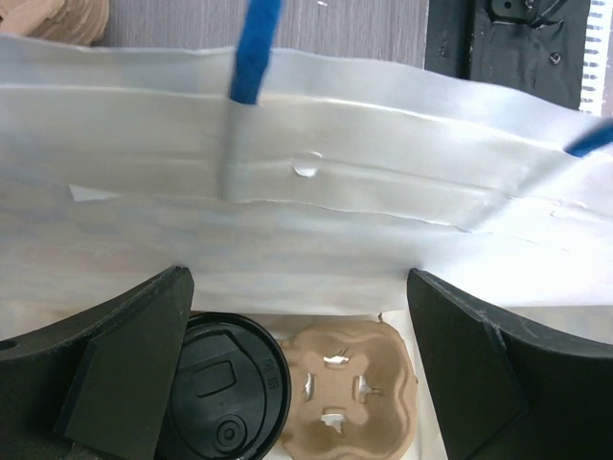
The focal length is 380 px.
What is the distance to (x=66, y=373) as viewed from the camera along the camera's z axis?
0.07 meters

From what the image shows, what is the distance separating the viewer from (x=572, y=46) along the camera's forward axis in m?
0.34

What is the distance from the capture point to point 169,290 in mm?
125

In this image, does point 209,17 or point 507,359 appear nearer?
point 507,359

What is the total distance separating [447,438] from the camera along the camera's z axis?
0.365 ft

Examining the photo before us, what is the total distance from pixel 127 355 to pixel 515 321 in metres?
0.10

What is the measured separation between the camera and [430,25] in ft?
1.12

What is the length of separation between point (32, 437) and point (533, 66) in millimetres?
420

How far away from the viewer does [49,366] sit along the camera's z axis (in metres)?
0.07

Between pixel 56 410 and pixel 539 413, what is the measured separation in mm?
89

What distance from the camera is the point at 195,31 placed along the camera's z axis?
326 mm

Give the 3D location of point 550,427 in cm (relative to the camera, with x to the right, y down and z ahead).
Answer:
(4.4, 3.5, 6.7)

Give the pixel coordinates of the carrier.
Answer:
[350, 393]

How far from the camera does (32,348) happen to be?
0.239 ft

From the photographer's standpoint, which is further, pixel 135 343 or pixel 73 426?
pixel 135 343

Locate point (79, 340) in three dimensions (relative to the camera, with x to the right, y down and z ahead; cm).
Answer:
(-4.8, 2.3, 7.8)

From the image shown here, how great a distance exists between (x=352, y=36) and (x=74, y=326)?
1.080 ft

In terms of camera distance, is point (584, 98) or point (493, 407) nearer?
point (493, 407)
